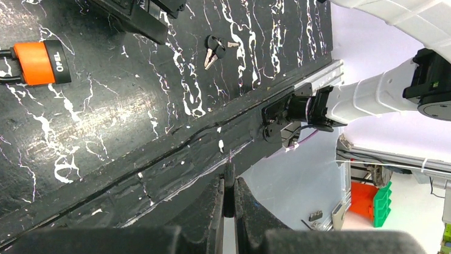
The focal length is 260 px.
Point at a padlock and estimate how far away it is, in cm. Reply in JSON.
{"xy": [39, 56], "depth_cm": 27.3}
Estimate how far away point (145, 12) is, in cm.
27.4
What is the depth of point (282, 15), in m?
0.571
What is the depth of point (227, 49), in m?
0.479
